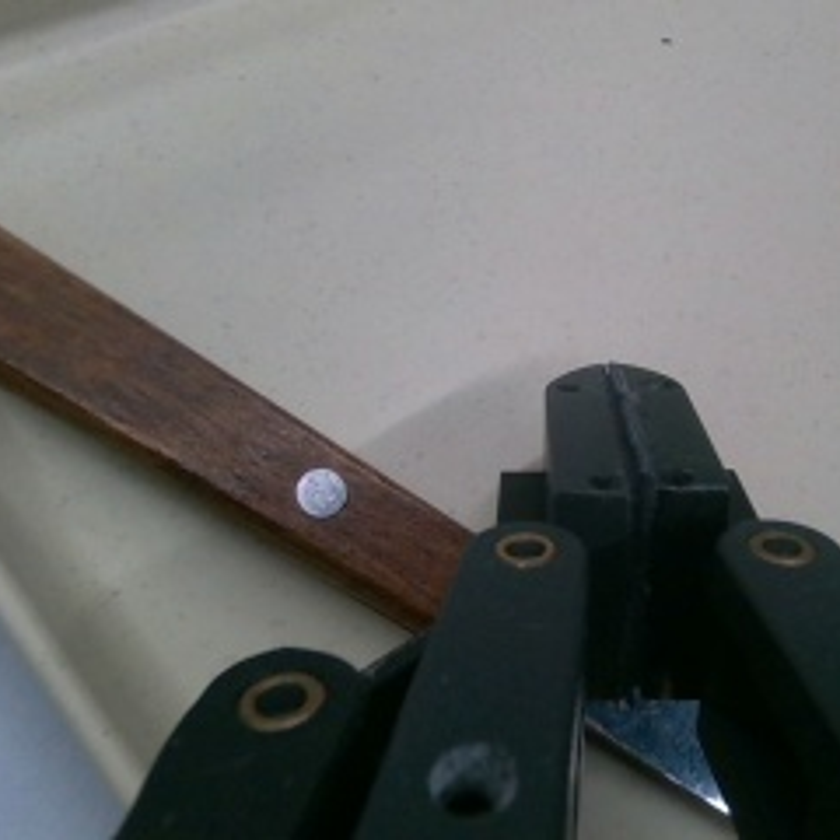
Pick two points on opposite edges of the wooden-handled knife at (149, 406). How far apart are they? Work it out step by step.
Real size ≈ 1.4 cm
Edge pixels: (128, 442), (184, 349)
Size in the image = √((184 − 128)² + (442 − 349)²) = 109 px
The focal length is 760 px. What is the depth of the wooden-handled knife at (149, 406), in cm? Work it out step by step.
Distance from the camera = focal length × real size / size in the image = 760 × 1.4 / 109 = 9.8 cm
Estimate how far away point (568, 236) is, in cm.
13.1
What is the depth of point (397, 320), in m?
0.12
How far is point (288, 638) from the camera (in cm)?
9.2
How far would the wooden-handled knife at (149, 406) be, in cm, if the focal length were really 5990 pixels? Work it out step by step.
Distance from the camera = focal length × real size / size in the image = 5990 × 1.4 / 109 = 76.9 cm
